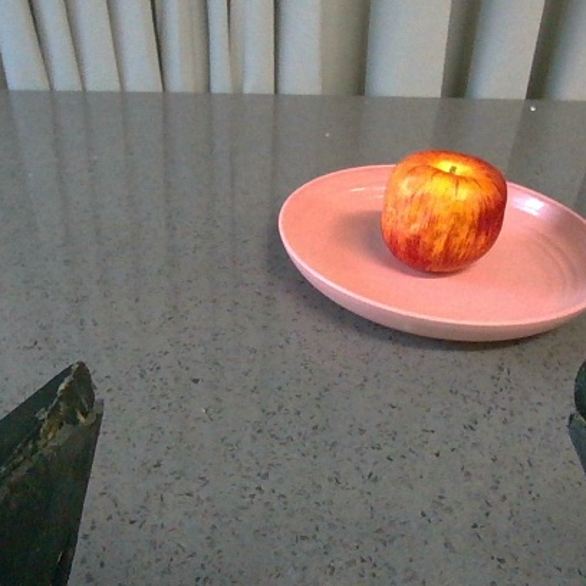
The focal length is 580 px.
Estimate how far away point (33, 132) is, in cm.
57.8
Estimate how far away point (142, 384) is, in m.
0.264
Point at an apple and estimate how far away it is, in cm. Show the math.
Position in the image: (443, 211)
Opposite edges: (383, 202), (502, 222)
Size in pixels = sqrt((502 - 383)^2 + (222 - 202)^2) = 121 px
Actual size ≈ 6.7 cm
Distance = focal length * actual size / size in pixels = 580 * 6.7 / 121 = 32.1 cm
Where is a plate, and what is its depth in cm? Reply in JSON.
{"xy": [546, 270], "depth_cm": 34.9}
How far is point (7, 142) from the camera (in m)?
0.552
